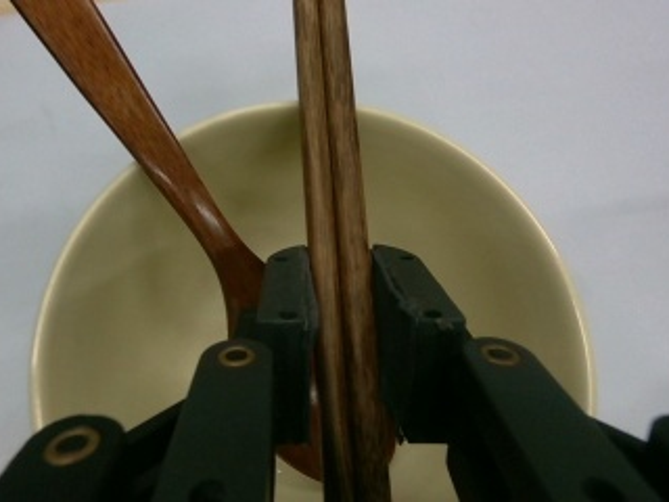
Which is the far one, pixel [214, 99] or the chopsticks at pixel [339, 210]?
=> pixel [214, 99]
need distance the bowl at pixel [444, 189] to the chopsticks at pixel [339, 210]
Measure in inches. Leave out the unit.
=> 1.6
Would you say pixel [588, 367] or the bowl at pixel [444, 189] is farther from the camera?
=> bowl at pixel [444, 189]
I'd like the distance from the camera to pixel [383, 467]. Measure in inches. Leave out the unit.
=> 3.4
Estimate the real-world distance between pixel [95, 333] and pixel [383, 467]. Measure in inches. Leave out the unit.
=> 2.9
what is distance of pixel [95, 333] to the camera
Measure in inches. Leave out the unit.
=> 4.2
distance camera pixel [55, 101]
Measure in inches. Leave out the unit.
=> 7.5
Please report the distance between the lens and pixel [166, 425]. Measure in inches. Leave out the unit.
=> 2.6
